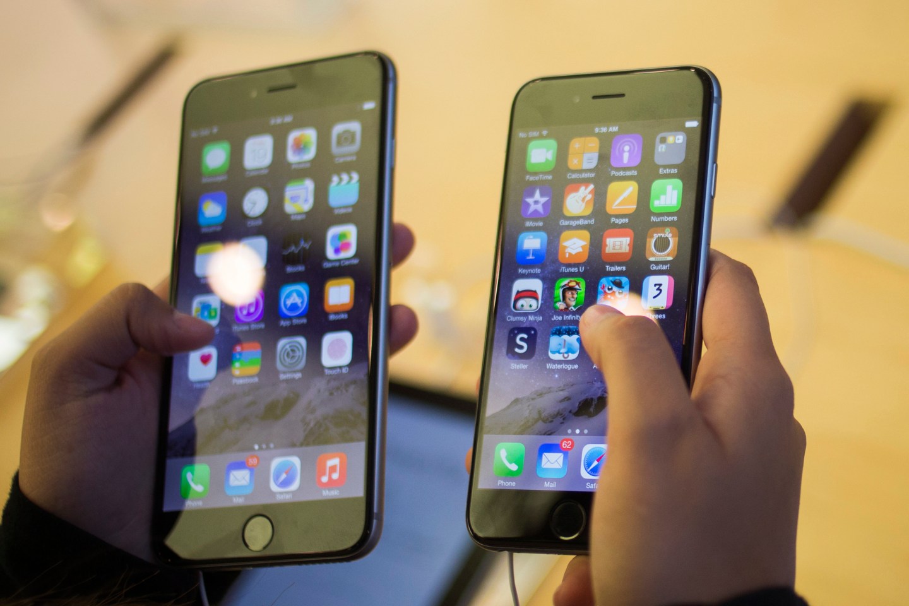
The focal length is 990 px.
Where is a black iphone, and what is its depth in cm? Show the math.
Pixel: (280, 317)
Edges: (258, 564), (302, 63)
Span in pixels = √((302 − 258)² + (564 − 63)²) = 503 px
Actual span ≈ 15.4 cm
Distance from the camera = focal length × actual span ÷ span in pixels = 990 × 15.4 ÷ 503 = 30.3 cm
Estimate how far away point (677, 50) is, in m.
0.408
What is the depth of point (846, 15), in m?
0.403
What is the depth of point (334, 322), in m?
0.298
